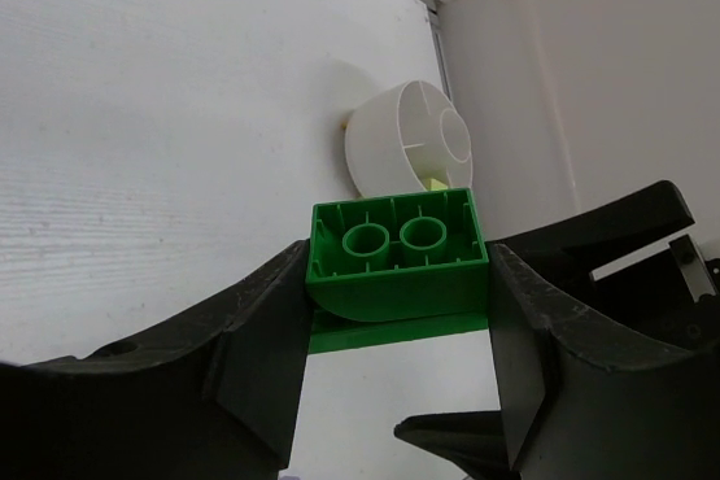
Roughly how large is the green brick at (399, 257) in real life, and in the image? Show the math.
Physical size ≈ 4.7 cm
Opposite edges: (309, 266), (485, 249)
Size in pixels = √((485 - 309)² + (266 - 249)²) = 177 px
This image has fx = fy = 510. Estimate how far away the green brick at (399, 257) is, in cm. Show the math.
Distance = focal length × physical size / size in pixels = 510 × 4.7 / 177 = 13.5 cm
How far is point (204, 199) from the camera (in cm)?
42.5
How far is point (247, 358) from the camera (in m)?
0.092
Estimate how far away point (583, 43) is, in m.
0.790
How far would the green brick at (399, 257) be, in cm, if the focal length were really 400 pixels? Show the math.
Distance = focal length × physical size / size in pixels = 400 × 4.7 / 177 = 10.6 cm
